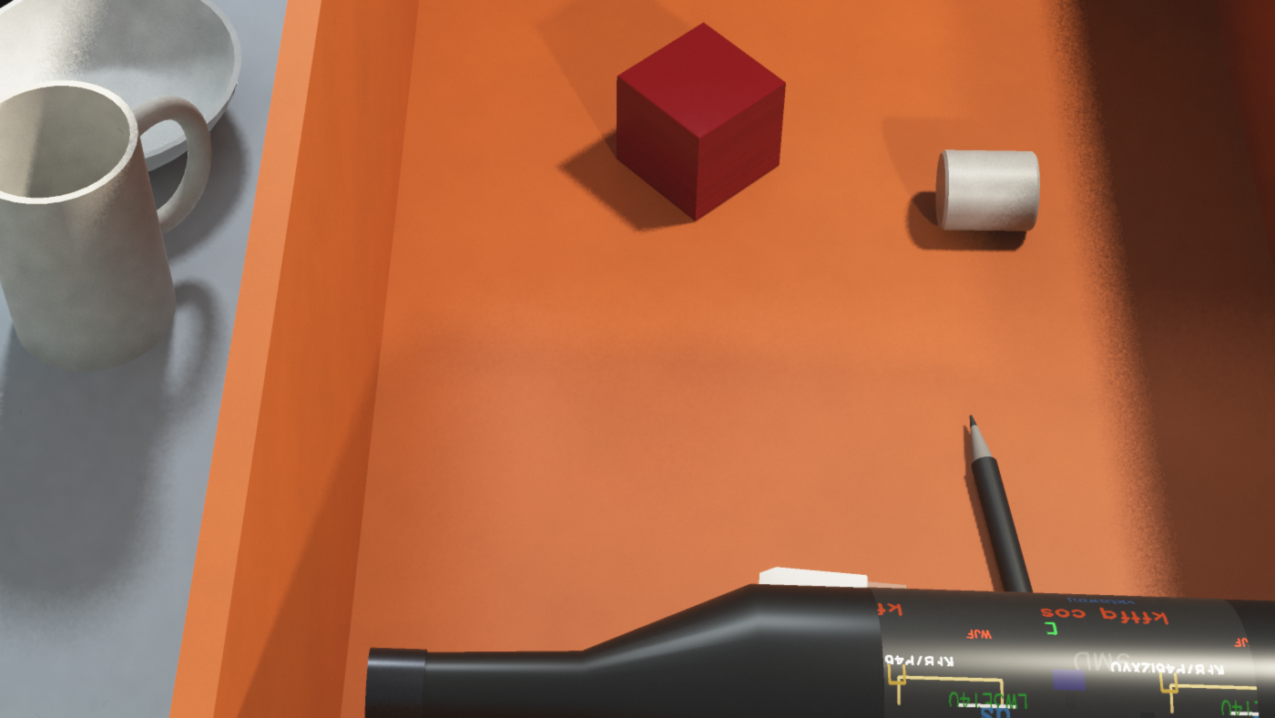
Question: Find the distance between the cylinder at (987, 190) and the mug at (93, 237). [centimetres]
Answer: Approx. 36.8 cm.

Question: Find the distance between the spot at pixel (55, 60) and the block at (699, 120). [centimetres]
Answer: Approx. 30.7 cm.

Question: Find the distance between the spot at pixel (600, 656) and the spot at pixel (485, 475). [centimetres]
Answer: Approx. 22.4 cm.

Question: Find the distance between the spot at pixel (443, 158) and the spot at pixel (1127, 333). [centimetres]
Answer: Approx. 30.7 cm.

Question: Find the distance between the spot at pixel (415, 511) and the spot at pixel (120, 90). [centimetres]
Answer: Approx. 27.7 cm.

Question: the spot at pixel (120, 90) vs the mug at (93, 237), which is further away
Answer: The spot at pixel (120, 90).

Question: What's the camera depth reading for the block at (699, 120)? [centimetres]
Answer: Approx. 94.6 cm.

